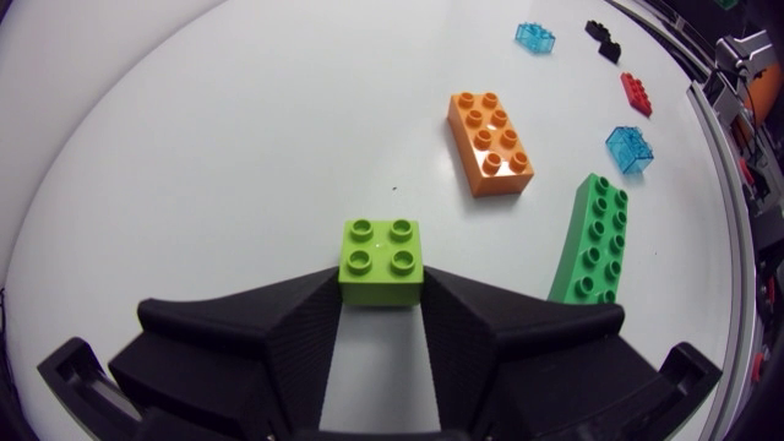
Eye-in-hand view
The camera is 12.7 cm above the tabletop.
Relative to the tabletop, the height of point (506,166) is 1.9 cm.
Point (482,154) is 1.9 cm above the tabletop.
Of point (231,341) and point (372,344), point (231,341) is higher.
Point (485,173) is 1.9 cm above the tabletop.
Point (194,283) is 0.0 cm above the tabletop.
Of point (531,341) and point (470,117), point (470,117) is lower.
